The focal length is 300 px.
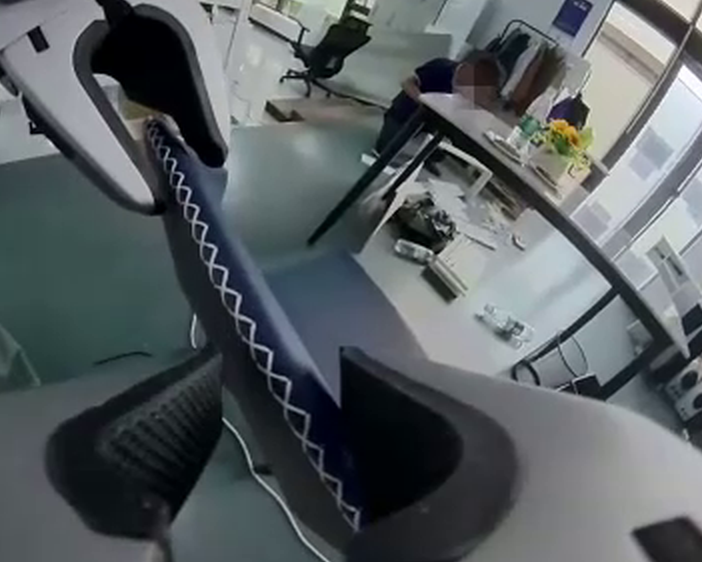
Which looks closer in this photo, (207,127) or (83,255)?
(207,127)

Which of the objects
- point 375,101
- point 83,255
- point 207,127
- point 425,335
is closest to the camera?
point 207,127

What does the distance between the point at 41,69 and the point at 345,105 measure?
11.071 feet

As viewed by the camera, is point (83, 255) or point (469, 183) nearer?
point (83, 255)

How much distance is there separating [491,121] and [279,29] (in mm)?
5015

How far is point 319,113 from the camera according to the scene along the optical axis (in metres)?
2.423

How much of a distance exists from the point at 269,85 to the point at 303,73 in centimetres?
55.3

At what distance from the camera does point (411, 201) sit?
5.997 ft

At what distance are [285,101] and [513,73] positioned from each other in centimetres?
243.6

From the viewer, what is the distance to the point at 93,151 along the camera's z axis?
0.081 meters

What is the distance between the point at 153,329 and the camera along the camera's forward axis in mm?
807

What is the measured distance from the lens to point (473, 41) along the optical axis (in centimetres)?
280.2

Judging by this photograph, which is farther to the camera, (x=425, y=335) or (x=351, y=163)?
(x=351, y=163)

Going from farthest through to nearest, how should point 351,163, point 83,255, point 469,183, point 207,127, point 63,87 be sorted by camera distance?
point 469,183 → point 351,163 → point 83,255 → point 207,127 → point 63,87

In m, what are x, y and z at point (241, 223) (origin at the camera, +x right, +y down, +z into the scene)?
(-0.452, -0.231, 1.172)

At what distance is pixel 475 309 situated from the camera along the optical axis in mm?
1618

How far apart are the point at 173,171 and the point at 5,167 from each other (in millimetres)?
1436

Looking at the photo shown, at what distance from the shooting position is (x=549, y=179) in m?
0.837

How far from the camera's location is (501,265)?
6.637 ft

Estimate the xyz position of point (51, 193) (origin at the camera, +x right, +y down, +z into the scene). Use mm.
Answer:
(-1129, -270, 751)

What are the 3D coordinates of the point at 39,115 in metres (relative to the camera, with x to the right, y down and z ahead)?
(-0.115, -0.056, 0.061)

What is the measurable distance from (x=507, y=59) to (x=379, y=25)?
1640mm

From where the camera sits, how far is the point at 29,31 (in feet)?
0.139
